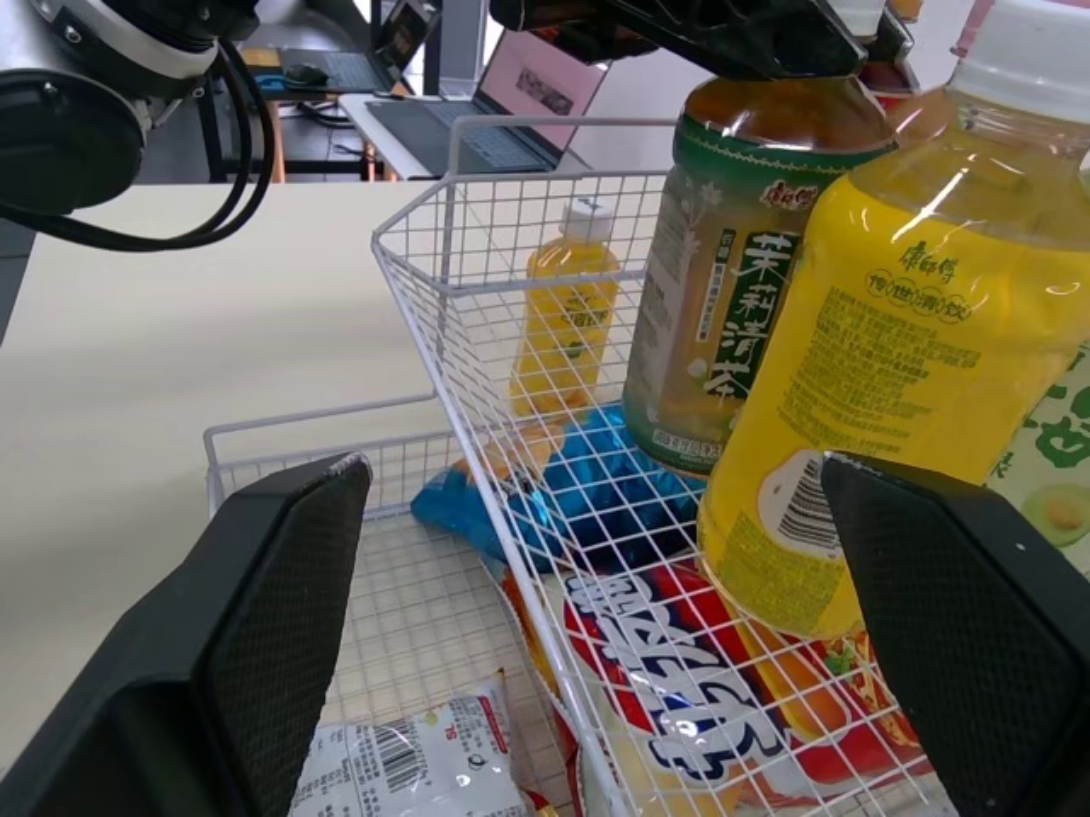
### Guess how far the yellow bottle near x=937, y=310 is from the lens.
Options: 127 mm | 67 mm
127 mm

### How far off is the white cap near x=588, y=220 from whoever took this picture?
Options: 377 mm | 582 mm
377 mm

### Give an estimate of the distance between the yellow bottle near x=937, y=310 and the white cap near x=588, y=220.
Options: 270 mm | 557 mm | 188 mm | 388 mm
270 mm

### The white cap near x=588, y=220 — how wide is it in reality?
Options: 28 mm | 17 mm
28 mm

